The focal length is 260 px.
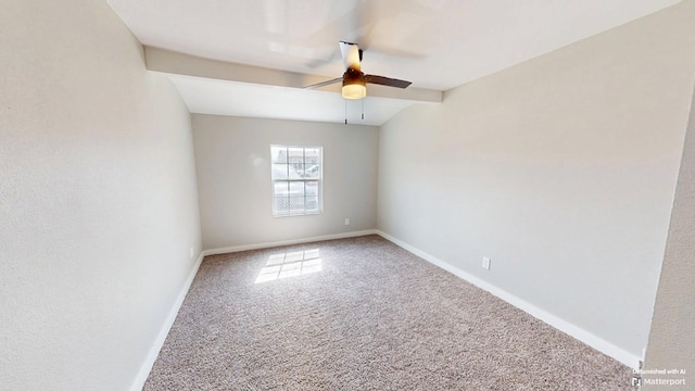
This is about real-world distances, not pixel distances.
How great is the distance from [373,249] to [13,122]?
12.4 ft

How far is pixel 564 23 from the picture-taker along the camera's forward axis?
1.68m

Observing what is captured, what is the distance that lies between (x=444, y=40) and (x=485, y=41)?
318mm

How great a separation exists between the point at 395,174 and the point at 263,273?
2557 millimetres

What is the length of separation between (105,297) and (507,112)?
328cm

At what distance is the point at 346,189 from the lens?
183 inches

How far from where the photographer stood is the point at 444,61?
2289 millimetres

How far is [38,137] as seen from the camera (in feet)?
3.04

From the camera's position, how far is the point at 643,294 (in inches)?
66.7

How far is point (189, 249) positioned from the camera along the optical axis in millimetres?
3016

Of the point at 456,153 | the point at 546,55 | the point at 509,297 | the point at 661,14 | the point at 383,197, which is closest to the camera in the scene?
the point at 661,14

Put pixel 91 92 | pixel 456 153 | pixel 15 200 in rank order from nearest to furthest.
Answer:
pixel 15 200 < pixel 91 92 < pixel 456 153

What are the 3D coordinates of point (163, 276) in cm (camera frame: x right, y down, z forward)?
(-152, 67, 211)

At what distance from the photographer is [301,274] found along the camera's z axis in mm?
3238

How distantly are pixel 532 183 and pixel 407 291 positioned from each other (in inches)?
63.7

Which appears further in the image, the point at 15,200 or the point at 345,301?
the point at 345,301

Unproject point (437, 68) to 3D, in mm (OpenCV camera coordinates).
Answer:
(866, -1223, 2469)

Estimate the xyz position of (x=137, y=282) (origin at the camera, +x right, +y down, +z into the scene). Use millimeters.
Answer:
(-1356, 564, 1647)

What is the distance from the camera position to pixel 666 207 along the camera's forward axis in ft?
5.15

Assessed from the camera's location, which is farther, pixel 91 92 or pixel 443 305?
pixel 443 305

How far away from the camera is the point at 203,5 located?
147 cm

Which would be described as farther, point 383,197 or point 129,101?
point 383,197

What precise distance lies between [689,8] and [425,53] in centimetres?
147
